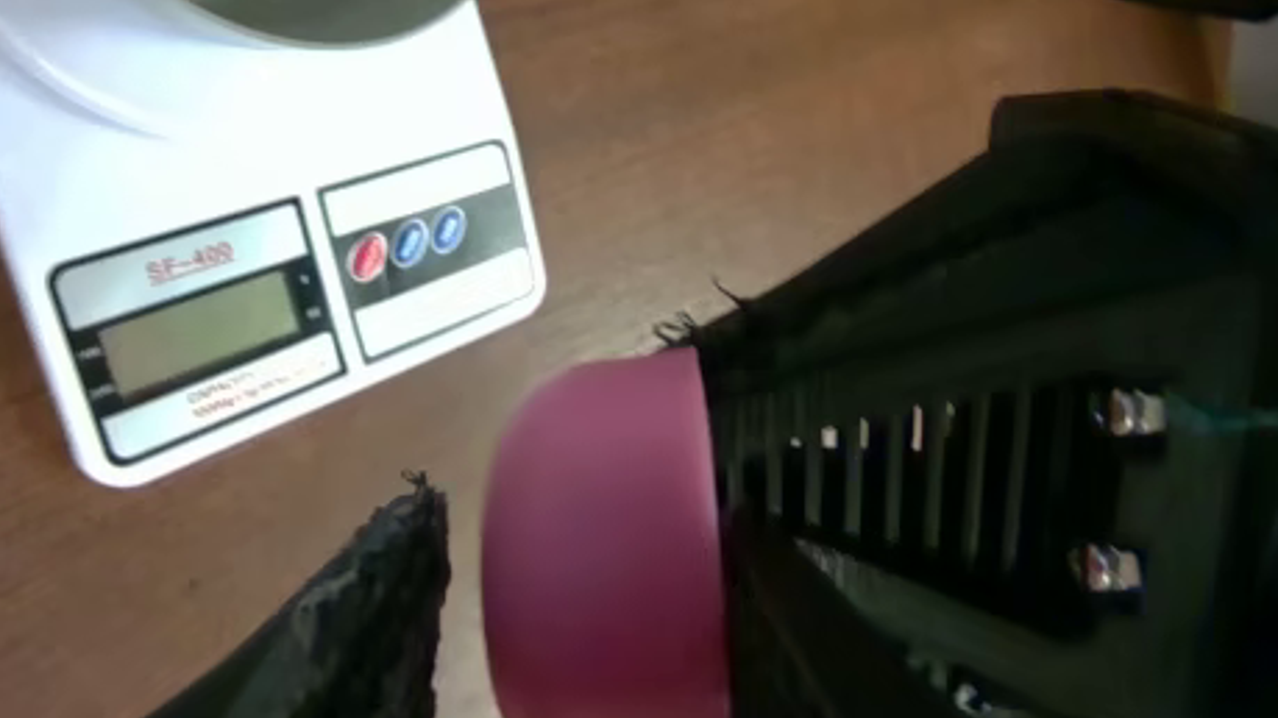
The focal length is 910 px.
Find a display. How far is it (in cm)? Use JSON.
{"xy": [240, 318], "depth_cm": 25.6}
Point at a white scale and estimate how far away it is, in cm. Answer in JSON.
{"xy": [260, 198], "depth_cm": 25.8}
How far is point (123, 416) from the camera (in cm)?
23.7
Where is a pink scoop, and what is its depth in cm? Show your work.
Location: (605, 602)
Endpoints: (486, 549), (716, 537)
Apparent size = √((716 - 486)² + (549 - 537)²) = 230 px
Real size ≈ 2.3 cm
Distance from the camera = focal length · real size / apparent size = 910 · 2.3 / 230 = 9.1 cm
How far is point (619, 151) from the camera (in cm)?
36.7
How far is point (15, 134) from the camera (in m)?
0.22
